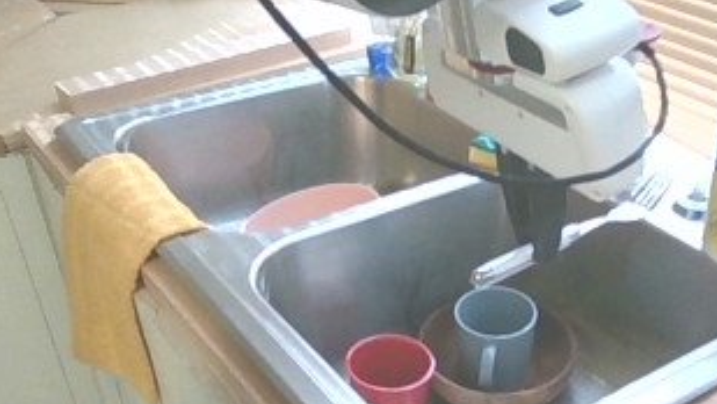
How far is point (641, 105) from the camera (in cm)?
52.4
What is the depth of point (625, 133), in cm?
52.5
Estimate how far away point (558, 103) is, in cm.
54.0
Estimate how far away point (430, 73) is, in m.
0.657
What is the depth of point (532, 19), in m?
0.503
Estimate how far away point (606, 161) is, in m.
0.527
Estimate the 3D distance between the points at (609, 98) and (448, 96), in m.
0.171
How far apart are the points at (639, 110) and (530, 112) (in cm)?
7.4
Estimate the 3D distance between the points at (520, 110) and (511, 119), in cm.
1.6
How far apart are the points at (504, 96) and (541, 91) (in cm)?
4.1
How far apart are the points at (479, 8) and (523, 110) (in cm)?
7.6
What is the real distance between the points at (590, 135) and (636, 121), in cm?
3.2
